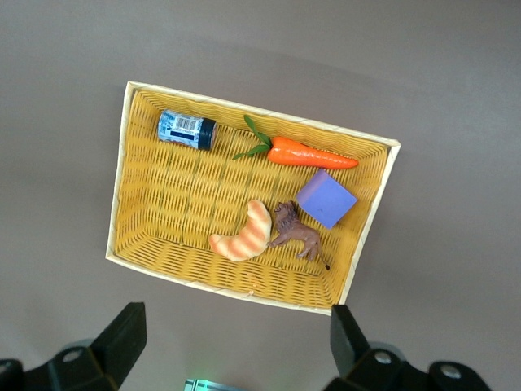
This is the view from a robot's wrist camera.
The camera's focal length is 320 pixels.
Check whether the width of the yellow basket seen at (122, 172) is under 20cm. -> No.
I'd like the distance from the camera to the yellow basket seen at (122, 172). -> 46.0cm.
